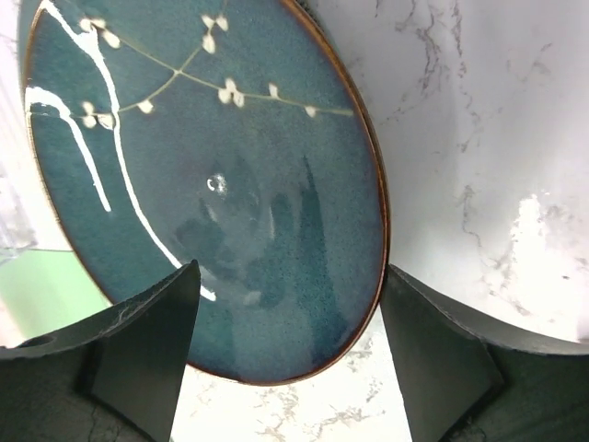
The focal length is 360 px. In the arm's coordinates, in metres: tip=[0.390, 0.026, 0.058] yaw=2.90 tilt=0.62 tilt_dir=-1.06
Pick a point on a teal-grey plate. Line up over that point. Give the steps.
Teal-grey plate: at (199, 128)
Spot straight below the gripper: (311, 246)
Error right in the picture: about -0.064 m
Error up in the picture: about 0.050 m
Picture right, in the arm's axes = (cos(yaw), sin(yaw)) = (cos(2.90), sin(2.90)) = (-0.971, 0.239)
Picture up, in the arm's axes = (-sin(yaw), cos(yaw)) = (-0.239, -0.971)
Move = error right * picture right + error up * picture up = -0.064 * (-0.971, 0.239) + 0.050 * (-0.239, -0.971) = (0.050, -0.064) m
Goal = tip + move = (0.390, 0.026) + (0.050, -0.064) = (0.440, -0.038) m
Distance to move = sqrt(0.050^2 + (-0.064)^2) = 0.081 m
Already lined up (within 0.02 m)? 0.081 >= 0.02, so no
